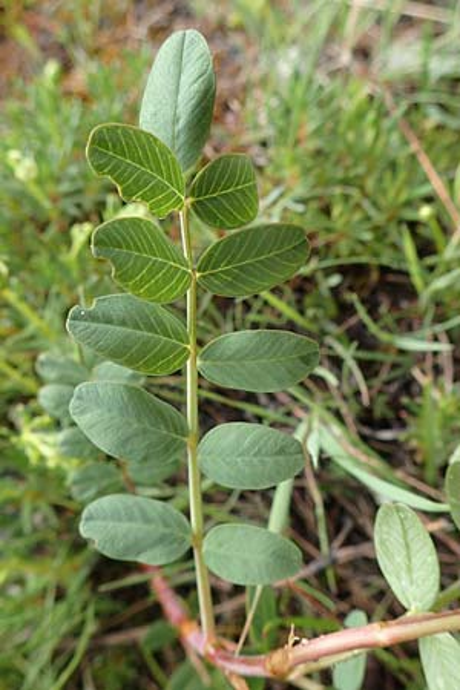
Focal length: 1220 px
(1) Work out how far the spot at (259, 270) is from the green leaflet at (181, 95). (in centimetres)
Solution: 2.5
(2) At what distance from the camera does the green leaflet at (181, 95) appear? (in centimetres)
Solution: 15.7
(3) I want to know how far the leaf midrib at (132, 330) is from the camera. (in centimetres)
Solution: 16.1
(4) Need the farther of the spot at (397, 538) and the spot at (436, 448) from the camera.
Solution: spot at (436, 448)
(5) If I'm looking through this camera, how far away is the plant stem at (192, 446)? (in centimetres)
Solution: 17.6
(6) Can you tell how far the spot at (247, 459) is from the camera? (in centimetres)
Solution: 16.9
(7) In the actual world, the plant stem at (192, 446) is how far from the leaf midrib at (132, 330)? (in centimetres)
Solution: 2.4
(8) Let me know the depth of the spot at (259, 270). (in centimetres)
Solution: 16.1
